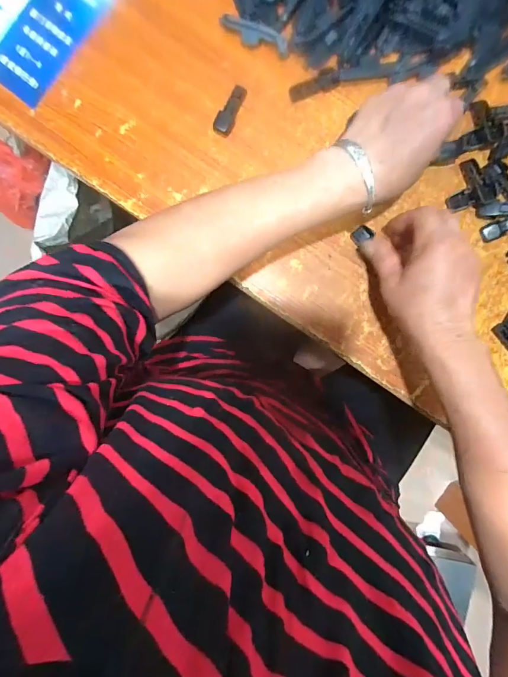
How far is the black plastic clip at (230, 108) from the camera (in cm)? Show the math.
Opposite edges: (242, 86), (218, 134)
True size ~ 5.5 cm
Apparent size = sqrt((242 - 218)**2 + (134 - 86)**2) = 54 px
Focal length ~ 350 px
Distance = focal length * true size / apparent size = 350 * 5.5 / 54 = 35.6 cm
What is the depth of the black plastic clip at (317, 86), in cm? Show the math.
Opposite edges: (288, 96), (339, 74)
True size ~ 5.7 cm
Apparent size = sqrt((339 - 288)**2 + (96 - 74)**2) = 56 px
Distance = focal length * true size / apparent size = 350 * 5.7 / 56 = 35.6 cm
